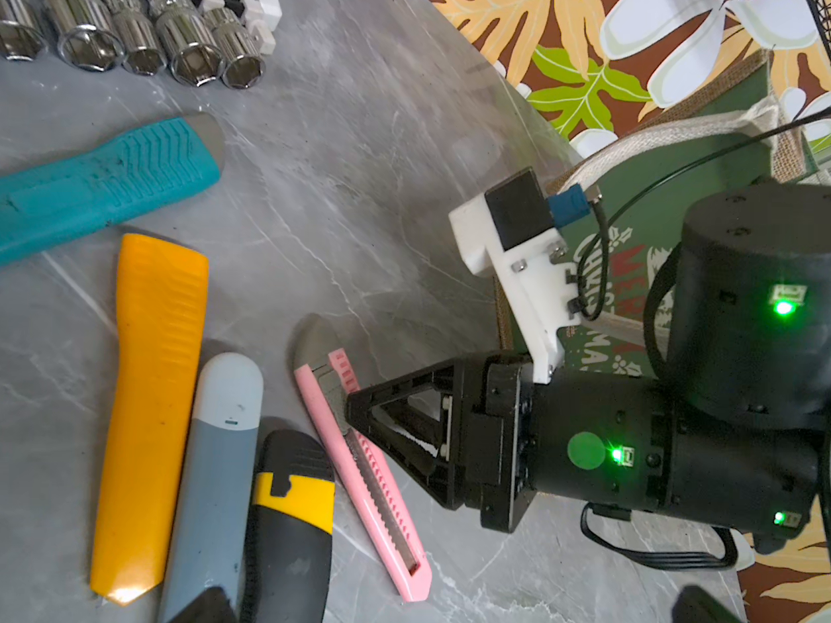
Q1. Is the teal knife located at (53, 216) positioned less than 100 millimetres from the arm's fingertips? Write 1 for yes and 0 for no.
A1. 0

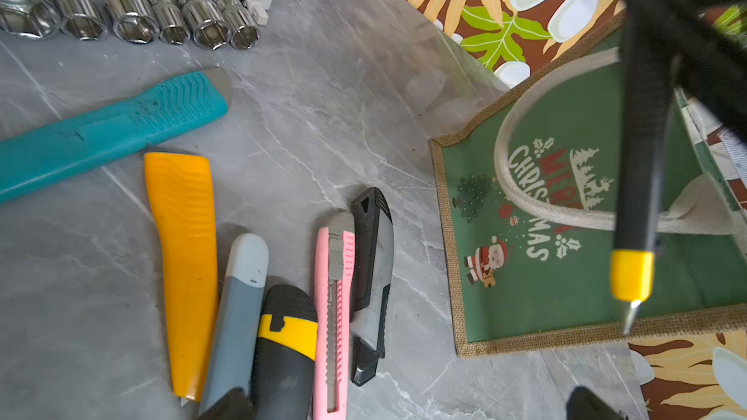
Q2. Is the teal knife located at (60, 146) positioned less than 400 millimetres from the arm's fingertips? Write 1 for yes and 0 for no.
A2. 1

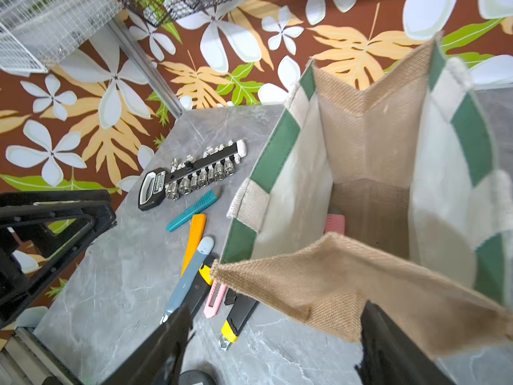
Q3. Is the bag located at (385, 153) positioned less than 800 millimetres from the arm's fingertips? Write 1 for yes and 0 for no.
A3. 1

